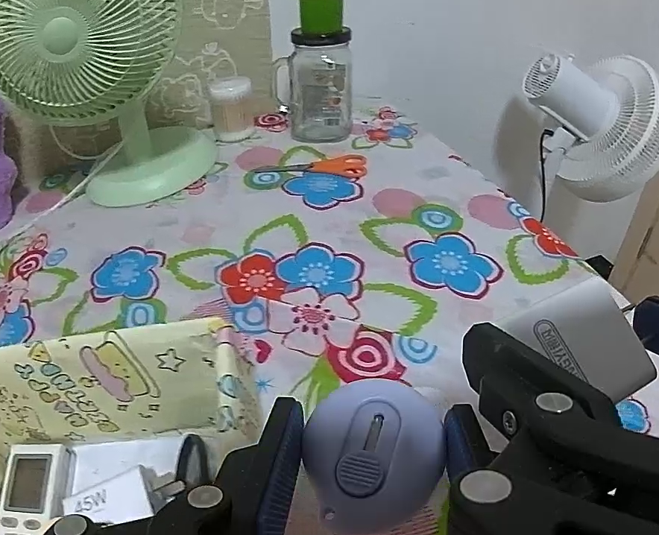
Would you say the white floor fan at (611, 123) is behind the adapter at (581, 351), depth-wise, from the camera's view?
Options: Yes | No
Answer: Yes
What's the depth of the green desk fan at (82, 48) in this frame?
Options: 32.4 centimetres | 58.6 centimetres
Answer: 32.4 centimetres
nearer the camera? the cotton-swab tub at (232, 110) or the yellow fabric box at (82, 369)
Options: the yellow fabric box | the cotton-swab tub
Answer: the yellow fabric box
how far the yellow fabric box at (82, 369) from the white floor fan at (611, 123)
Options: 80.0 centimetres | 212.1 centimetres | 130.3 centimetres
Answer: 80.0 centimetres
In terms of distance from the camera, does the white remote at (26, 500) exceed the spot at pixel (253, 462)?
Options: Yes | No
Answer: Yes
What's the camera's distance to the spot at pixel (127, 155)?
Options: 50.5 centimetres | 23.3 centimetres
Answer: 50.5 centimetres
